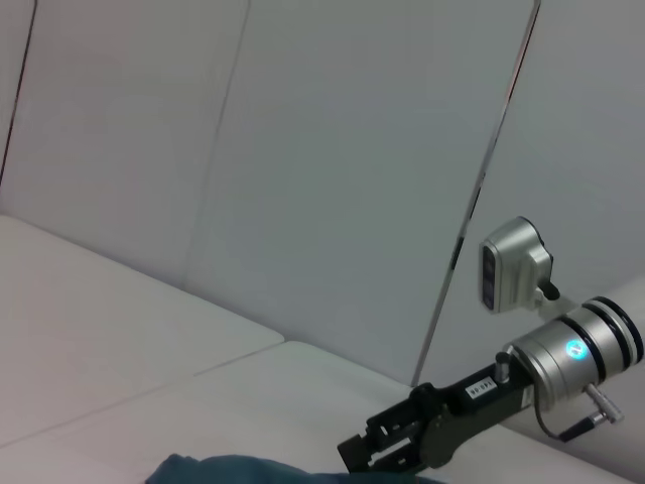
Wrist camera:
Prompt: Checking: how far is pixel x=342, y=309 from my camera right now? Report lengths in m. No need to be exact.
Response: 0.84

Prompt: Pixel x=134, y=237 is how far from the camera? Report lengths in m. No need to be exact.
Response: 0.98

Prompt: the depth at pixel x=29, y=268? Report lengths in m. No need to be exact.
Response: 0.83

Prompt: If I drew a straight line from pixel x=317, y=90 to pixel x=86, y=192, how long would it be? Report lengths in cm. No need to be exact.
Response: 43

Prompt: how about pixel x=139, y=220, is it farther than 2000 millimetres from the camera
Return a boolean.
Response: false

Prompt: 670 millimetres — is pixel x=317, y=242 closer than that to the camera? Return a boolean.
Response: false

